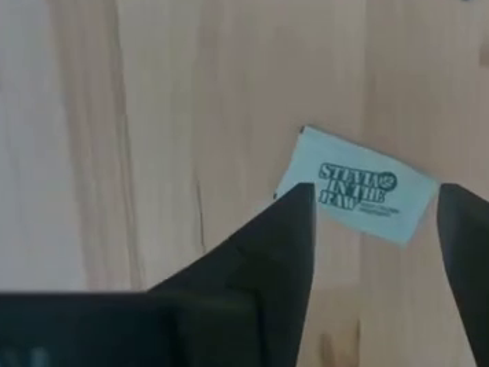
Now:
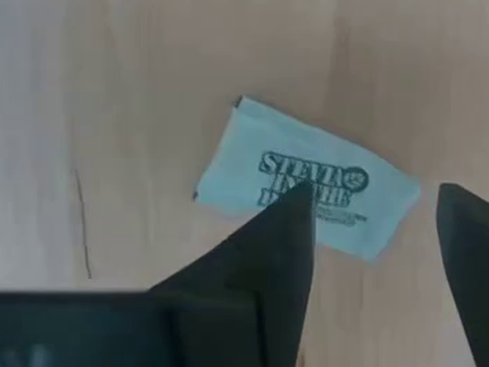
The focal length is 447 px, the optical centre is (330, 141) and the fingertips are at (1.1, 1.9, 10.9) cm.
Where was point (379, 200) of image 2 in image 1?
[406, 196]
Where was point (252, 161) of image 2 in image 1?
[313, 170]
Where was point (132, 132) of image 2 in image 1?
[233, 151]
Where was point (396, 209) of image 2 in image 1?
[420, 203]
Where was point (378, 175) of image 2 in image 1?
[404, 177]
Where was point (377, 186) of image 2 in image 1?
[403, 186]
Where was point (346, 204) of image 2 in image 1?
[382, 200]
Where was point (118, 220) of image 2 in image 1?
[224, 212]
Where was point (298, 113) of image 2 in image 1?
[345, 135]
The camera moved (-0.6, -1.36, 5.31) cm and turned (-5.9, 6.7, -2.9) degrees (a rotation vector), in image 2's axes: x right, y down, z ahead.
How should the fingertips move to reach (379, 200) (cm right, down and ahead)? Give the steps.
Match in image 1: (406, 196)
Lens distortion: small
With the camera's turn undone = (406, 196) rotated by (5.9, -6.7, 2.9) degrees = (351, 152)
Shift in y = 152 - 200 = -48 px
Pixels from centre = 152 - 141 = 11 px
Depth = (focal length * move down - pixels from centre * move ahead) / shift = (447 * (-1.36) - 11 * 5.31) / (-48) = (-607.92 - 58.41) / (-48) = -666.33 / (-48) = 13.9 cm
Right of the camera = (x - centre x) * depth / focal length = (379 - 330) * 13.9 / 447 = 1.5 cm
Down from the camera = (y - centre y) * depth / focal length = (200 - 141) * 13.9 / 447 = 1.8 cm
From the fingertips = (right, down, depth) - fingertips = (1.5, 1.8, 13.9) - (1.1, 1.9, 10.9) = (0.4, -0.1, 3.0) cm
Between the fingers? no
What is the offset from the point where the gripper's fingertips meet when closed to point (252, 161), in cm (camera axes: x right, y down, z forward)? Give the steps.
Match in image 1: (313, 170)
Lens distortion: small
With the camera's turn undone = (313, 170) rotated by (5.9, -6.7, 2.9) degrees = (260, 122)
Shift in y = 122 - 161 = -39 px
Pixels from centre = 122 - 141 = -19 px
Depth = (focal length * move down - pixels from centre * move ahead) / shift = (447 * (-1.36) - (-19) * 5.31) / (-39) = (-607.92 - (-100.89)) / (-39) = -507.03 / (-39) = 13.0 cm
Right of the camera = (x - centre x) * depth / focal length = (252 - 330) * 13.0 / 447 = -2.3 cm
Down from the camera = (y - centre y) * depth / focal length = (161 - 141) * 13.0 / 447 = 0.6 cm
From the fingertips = (right, down, depth) - fingertips = (-2.3, 0.6, 13.0) - (1.1, 1.9, 10.9) = (-3.4, -1.3, 2.1) cm
Between the fingers? no
